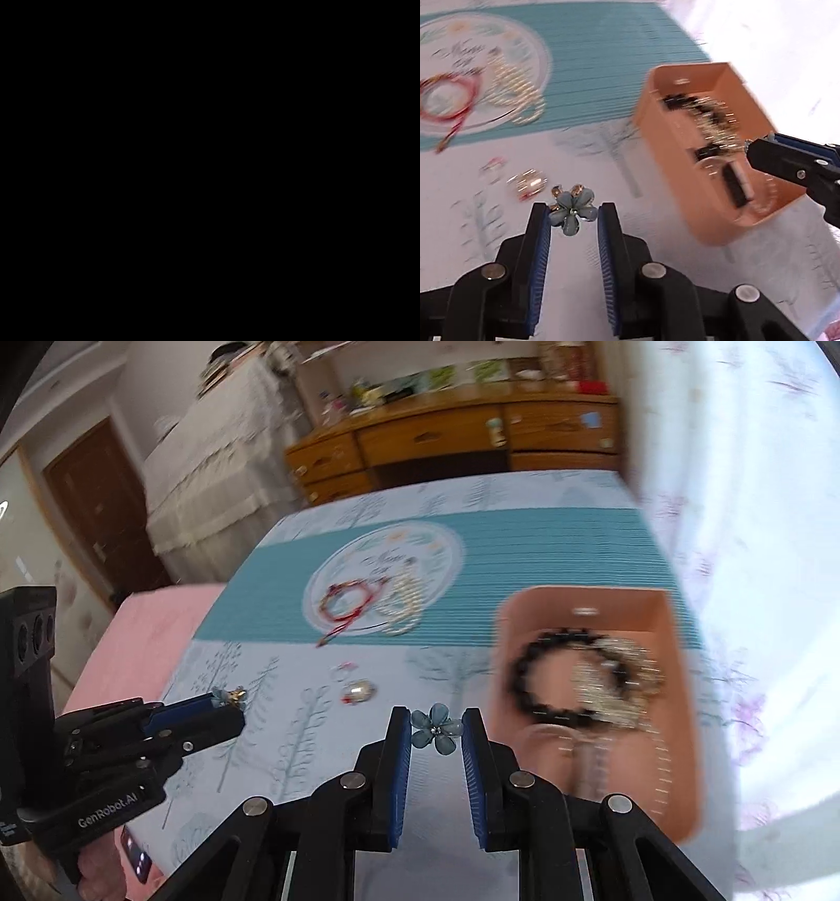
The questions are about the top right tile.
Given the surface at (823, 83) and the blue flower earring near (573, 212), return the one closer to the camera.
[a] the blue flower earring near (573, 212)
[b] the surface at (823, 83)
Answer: a
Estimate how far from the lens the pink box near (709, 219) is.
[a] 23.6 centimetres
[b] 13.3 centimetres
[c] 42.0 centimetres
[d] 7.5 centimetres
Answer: a
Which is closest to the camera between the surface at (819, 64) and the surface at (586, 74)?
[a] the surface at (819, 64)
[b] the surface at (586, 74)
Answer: b
